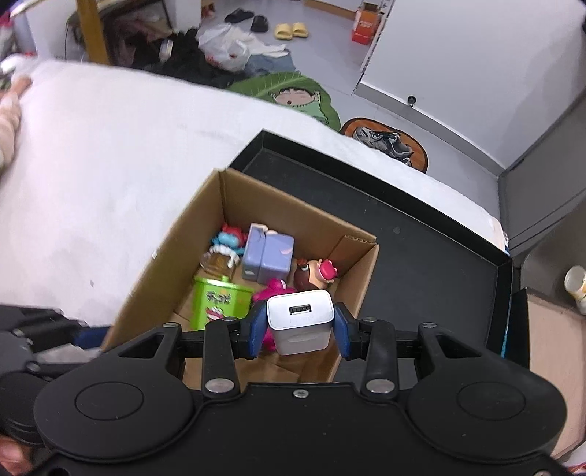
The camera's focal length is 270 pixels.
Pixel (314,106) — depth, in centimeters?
It's roughly 111 centimeters from the lens.
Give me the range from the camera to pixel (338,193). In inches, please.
14 inches or so.
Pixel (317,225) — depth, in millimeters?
Looks like 240 millimeters.
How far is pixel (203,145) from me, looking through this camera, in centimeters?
36 centimeters from the camera.
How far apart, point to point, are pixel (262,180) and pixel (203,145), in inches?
My estimate is 4 inches.
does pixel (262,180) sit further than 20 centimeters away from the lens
yes
